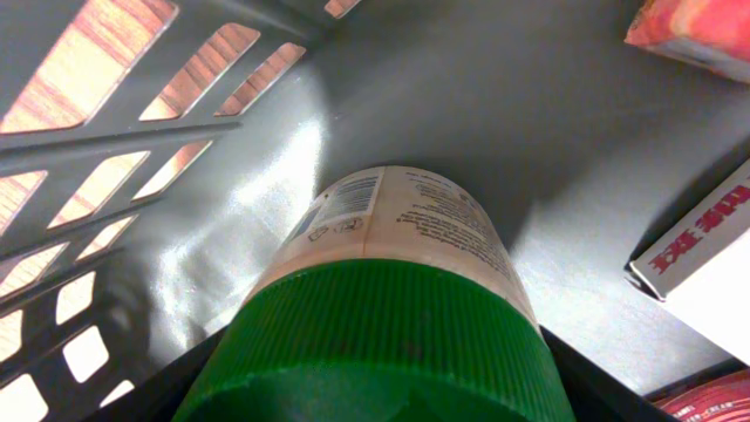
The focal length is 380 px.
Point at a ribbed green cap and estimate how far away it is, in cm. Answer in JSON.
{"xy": [373, 339], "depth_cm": 5.5}
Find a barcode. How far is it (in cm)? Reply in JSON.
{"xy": [349, 199], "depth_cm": 9.8}
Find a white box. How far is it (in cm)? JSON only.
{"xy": [691, 270], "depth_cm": 10.2}
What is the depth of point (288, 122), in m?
0.115
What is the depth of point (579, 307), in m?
0.133
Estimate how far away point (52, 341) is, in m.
0.120
